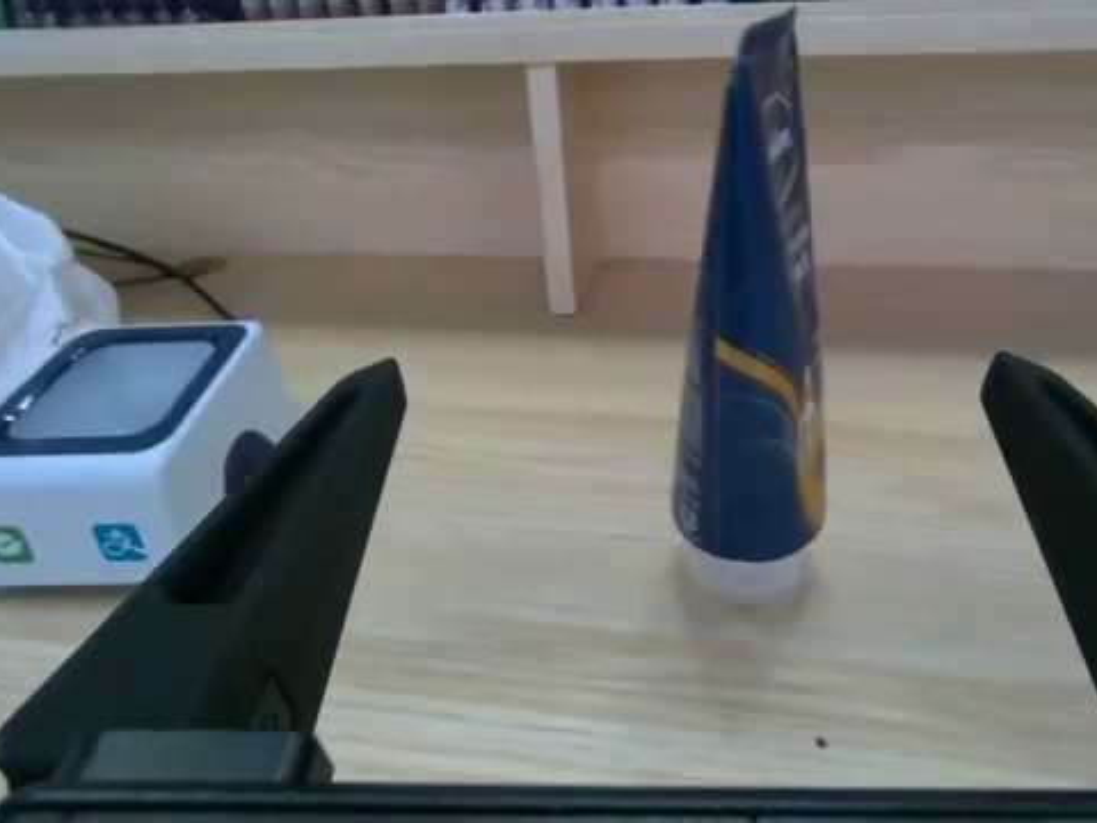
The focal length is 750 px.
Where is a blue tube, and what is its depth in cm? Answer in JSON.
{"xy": [750, 424], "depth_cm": 22.2}
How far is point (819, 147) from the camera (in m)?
0.53
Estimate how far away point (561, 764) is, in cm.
24.6
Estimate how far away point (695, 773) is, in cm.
23.9
